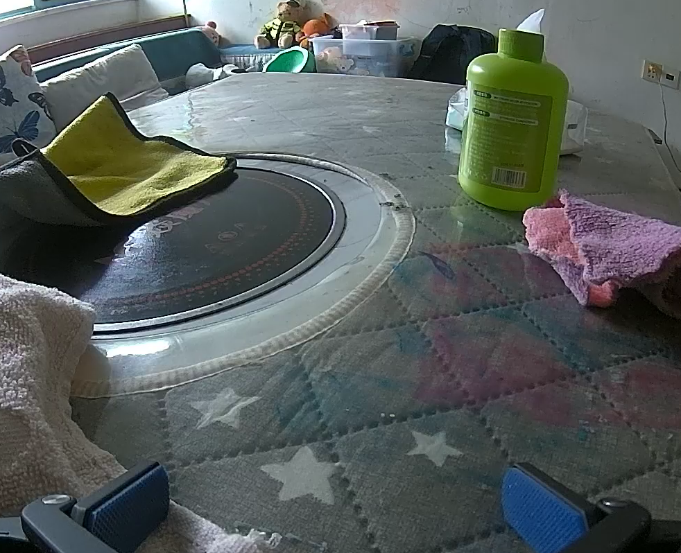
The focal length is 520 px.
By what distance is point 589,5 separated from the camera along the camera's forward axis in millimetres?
1912

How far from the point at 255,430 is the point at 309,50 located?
234.4 centimetres

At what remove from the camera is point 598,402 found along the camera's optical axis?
183 mm

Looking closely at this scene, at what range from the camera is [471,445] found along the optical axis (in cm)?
16.7

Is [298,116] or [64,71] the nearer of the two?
[298,116]

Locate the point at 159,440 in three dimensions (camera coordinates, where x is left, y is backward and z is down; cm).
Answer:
(6.5, -17.1, 5.8)

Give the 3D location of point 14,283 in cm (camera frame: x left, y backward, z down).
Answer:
(13.1, -17.9, -0.1)

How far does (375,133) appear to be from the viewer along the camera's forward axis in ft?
1.680

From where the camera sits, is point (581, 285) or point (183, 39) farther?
point (183, 39)

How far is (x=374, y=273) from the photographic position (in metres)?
0.269

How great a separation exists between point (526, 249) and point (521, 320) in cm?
7.7

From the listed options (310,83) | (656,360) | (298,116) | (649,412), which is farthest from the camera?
(310,83)

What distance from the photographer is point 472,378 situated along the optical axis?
0.197 metres

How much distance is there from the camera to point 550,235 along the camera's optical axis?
0.912 feet

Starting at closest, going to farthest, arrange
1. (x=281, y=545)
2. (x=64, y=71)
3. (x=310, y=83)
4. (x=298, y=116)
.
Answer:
1. (x=281, y=545)
2. (x=298, y=116)
3. (x=310, y=83)
4. (x=64, y=71)

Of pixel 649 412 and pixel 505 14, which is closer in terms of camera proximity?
pixel 649 412

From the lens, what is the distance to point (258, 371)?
0.204m

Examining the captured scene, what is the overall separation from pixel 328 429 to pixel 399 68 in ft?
7.500

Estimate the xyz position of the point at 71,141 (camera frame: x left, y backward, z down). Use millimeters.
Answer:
(251, -429, -135)

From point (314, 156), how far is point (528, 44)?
0.692 ft

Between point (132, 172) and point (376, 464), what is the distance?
0.373 meters

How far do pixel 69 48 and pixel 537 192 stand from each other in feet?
9.202

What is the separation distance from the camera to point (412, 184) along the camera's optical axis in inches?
15.12
